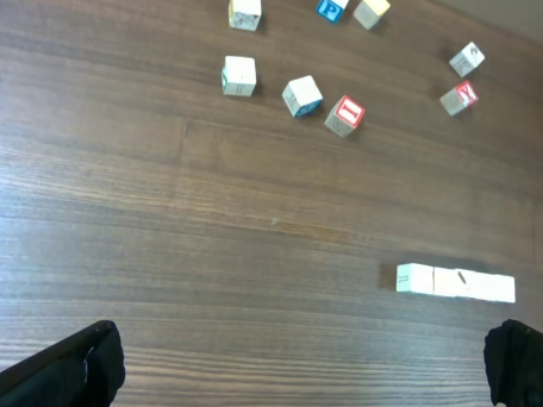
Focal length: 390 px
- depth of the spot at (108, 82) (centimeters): 40.0
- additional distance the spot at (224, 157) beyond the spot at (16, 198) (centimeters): 5.7
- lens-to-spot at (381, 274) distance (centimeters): 42.6
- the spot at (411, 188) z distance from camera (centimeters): 46.5
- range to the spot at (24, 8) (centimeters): 39.8
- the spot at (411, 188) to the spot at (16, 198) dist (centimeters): 40.7
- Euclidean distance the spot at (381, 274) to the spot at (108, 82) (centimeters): 34.8
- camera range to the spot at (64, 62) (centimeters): 39.5
